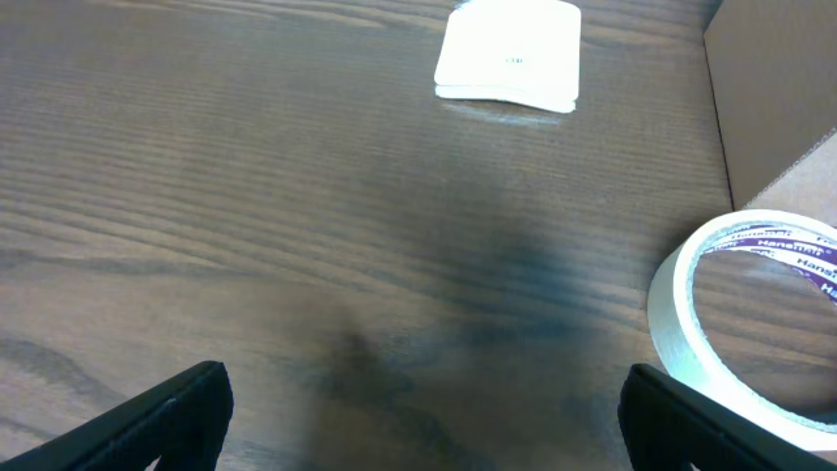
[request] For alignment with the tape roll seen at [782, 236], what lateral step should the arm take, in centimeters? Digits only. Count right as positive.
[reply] +15.4
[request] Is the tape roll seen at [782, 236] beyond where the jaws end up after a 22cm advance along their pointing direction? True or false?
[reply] false
